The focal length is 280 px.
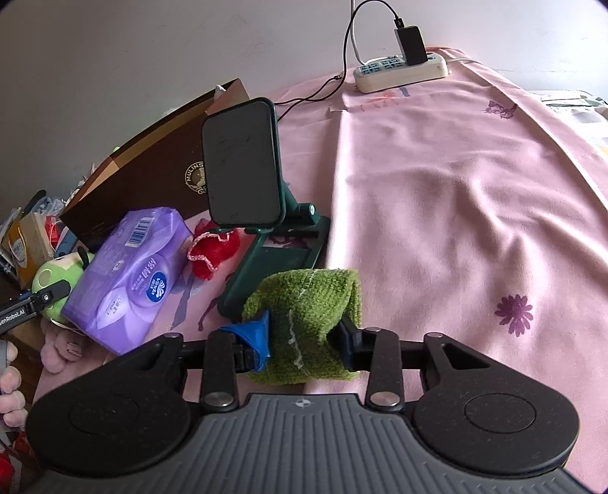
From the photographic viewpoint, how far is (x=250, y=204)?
181 millimetres

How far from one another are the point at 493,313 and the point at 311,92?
0.542 m

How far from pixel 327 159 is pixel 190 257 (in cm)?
18.2

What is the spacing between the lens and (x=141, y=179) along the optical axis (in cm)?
28.8

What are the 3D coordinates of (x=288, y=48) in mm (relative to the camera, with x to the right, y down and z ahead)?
(-38, -469, 549)

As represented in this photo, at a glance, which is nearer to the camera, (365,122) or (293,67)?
(365,122)

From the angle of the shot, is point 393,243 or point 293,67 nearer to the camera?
point 393,243

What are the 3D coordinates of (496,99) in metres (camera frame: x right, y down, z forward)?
(0.259, -0.200, 0.277)

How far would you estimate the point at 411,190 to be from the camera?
0.740 ft

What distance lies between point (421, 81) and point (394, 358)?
0.469 meters

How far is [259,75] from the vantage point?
1.969 feet

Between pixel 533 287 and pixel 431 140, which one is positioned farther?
pixel 431 140

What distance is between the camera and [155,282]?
0.240 m

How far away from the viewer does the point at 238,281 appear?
223mm

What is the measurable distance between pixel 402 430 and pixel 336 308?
0.077 m

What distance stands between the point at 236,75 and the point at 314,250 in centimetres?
60.6

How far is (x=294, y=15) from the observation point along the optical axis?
19.01 inches

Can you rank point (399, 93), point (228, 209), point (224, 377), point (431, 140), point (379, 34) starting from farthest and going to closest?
point (379, 34)
point (399, 93)
point (431, 140)
point (228, 209)
point (224, 377)

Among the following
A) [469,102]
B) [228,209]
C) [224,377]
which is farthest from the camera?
[469,102]

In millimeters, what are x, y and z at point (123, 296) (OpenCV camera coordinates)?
(-158, 42, 209)

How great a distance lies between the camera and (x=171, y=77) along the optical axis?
0.591m

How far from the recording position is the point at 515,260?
14.5cm

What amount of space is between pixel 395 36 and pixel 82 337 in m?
0.810
